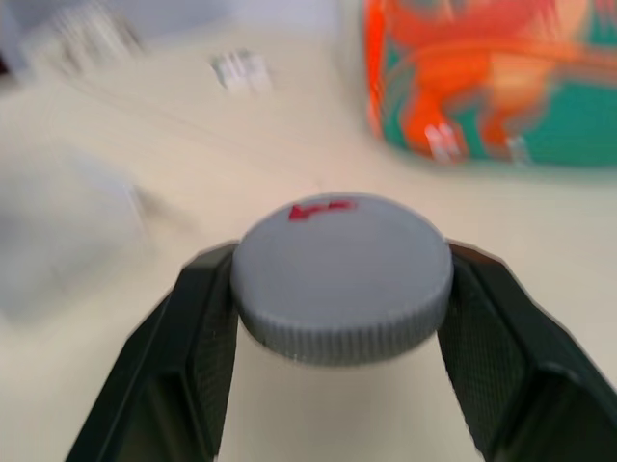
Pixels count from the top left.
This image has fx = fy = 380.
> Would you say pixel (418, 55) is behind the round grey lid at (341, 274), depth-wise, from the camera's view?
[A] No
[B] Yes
B
